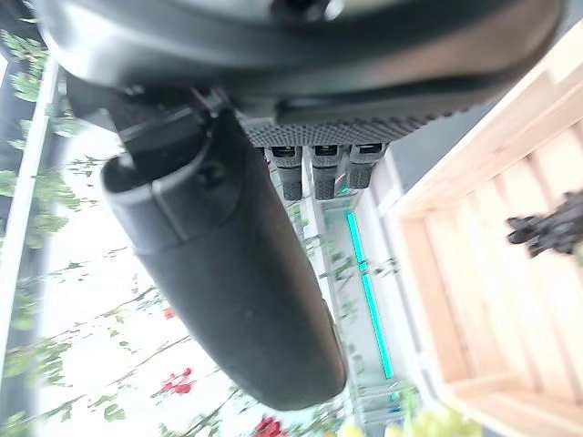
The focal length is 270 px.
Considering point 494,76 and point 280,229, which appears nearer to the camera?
point 494,76

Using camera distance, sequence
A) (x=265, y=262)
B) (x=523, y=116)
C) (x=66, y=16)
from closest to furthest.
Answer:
(x=66, y=16), (x=265, y=262), (x=523, y=116)

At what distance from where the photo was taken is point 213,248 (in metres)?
0.061

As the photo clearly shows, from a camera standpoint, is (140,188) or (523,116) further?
(523,116)

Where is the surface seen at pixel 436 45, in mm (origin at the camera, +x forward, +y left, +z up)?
(47, -25, 31)

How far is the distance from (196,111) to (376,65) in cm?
3.6

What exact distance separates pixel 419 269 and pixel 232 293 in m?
0.525

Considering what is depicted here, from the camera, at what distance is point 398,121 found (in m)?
0.074

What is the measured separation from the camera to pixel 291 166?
0.150 meters

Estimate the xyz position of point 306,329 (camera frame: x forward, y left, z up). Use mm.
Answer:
(89, -5, -34)

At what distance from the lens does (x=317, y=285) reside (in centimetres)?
9.6

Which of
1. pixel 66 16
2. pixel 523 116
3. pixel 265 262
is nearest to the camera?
pixel 66 16

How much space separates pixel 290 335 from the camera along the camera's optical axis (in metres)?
0.085

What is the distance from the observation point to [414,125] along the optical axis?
0.075 metres

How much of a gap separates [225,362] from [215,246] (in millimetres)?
45

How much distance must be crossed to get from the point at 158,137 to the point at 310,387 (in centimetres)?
9.7

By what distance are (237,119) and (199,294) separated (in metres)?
0.043

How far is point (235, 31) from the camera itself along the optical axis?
0.045m

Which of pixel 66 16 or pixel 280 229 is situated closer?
pixel 66 16

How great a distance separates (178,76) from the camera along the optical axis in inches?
2.04

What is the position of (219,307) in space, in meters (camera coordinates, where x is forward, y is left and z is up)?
(0.071, 0.018, -0.021)

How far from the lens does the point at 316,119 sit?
0.211 feet

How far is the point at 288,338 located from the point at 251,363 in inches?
0.56
